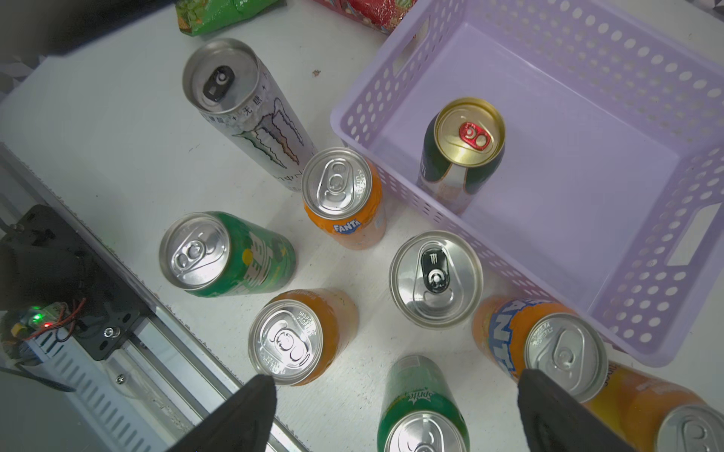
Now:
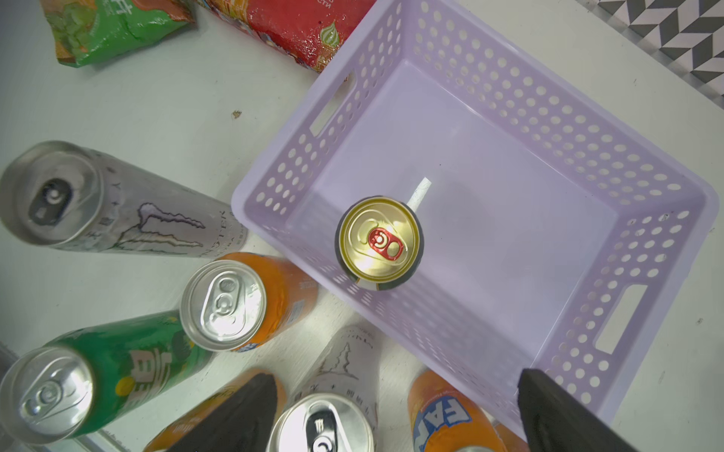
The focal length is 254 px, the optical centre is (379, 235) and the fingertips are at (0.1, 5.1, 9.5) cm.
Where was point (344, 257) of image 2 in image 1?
[439, 147]
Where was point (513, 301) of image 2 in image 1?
[574, 237]
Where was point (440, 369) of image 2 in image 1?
[520, 265]
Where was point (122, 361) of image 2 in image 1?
[246, 237]
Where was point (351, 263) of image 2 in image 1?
[444, 152]
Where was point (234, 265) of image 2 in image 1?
[345, 152]
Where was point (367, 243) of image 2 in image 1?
[458, 135]
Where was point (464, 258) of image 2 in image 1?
[524, 195]
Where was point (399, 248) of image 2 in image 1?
[487, 139]
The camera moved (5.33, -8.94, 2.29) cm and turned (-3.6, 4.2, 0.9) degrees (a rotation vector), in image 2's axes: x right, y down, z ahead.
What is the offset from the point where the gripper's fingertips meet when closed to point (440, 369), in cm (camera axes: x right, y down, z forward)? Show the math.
In image 1: (520, 265)
Lens distortion: small
Without the rotation = (520, 265) rotated by (3.6, -4.2, -0.9) degrees = (496, 246)
Parallax in y = 246 - 369 = -123 px
Pixels from centre = 246 - 235 = 11 px
Depth = (focal length * move down - pixels from centre * move ahead) / parallax = (254 * (-8.94) - 11 * 2.29) / (-123) = (-2270.76 - 25.19) / (-123) = -2295.95 / (-123) = 18.7 cm
Right of the camera ~ 4.5 cm
Down from the camera ~ 9.2 cm
From the fingertips = (right, down, depth) - fingertips = (4.5, 9.2, 18.7) - (0.1, 5.1, 9.5) = (4.4, 4.1, 9.2) cm
If I closed now, would that point be between the fingertips? no
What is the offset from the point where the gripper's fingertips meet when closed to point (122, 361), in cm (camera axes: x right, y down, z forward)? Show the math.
In image 1: (246, 237)
Lens distortion: small
Without the rotation = (246, 237) rotated by (3.6, -4.2, -0.9) degrees = (221, 223)
Parallax in y = 223 - 361 = -138 px
Pixels from centre = 223 - 235 = -12 px
Depth = (focal length * move down - pixels from centre * move ahead) / parallax = (254 * (-8.94) - (-12) * 2.29) / (-138) = (-2270.76 - (-27.48)) / (-138) = -2243.28 / (-138) = 16.3 cm
Right of the camera ~ -16.6 cm
Down from the camera ~ 7.5 cm
From the fingertips = (right, down, depth) - fingertips = (-16.6, 7.5, 16.3) - (0.1, 5.1, 9.5) = (-16.7, 2.4, 6.8) cm
If I closed now, would that point be between the fingertips? no
